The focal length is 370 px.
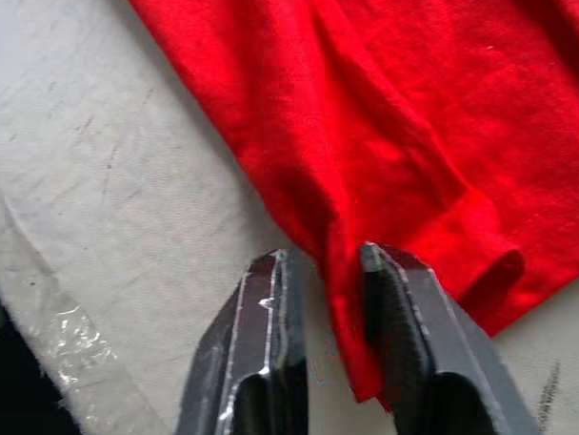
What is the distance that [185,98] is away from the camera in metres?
0.121

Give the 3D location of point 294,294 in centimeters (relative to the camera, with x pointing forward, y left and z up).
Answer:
(7.9, -0.1, -1.6)

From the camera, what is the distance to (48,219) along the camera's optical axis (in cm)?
12.7

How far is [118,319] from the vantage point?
0.384 ft

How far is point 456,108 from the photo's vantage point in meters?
0.103

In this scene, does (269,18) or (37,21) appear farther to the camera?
(37,21)

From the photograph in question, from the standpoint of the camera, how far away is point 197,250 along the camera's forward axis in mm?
115

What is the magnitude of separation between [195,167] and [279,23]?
0.164 feet

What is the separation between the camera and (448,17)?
0.107 m

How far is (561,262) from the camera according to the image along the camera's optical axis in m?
0.092

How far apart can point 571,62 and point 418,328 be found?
0.290 ft

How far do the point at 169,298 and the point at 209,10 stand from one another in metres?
0.093

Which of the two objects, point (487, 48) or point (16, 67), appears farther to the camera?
point (16, 67)

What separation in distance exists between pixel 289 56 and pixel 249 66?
1.4 cm

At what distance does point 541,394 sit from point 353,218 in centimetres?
6.5

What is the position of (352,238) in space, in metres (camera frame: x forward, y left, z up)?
(0.097, -0.016, -0.005)

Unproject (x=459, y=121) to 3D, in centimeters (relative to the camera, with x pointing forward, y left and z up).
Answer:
(10.2, -4.7, 2.7)

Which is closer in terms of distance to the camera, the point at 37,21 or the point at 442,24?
the point at 442,24

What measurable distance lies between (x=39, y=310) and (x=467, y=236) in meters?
0.133

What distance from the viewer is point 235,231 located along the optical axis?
0.371 feet

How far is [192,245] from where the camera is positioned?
116mm
